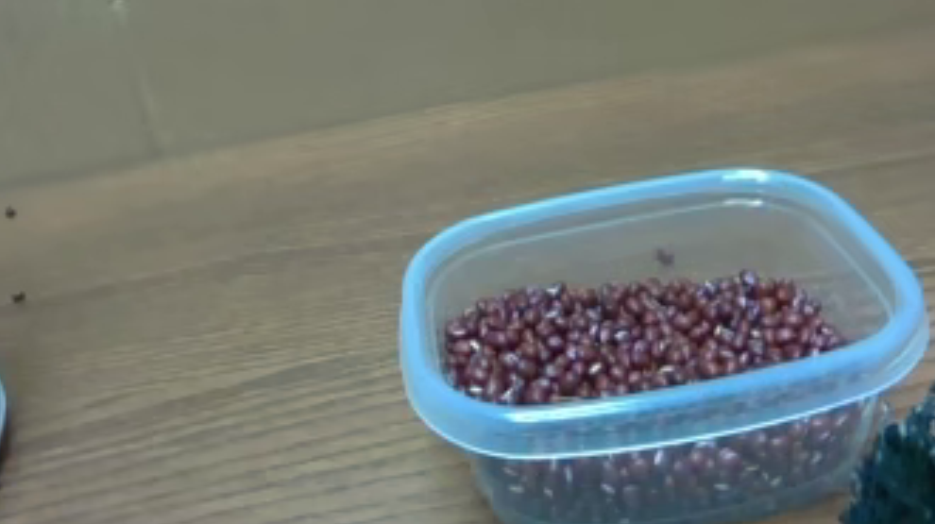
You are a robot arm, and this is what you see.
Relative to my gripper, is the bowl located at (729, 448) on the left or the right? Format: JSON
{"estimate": "right"}

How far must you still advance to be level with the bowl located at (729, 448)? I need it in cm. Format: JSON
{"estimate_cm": 13.0}

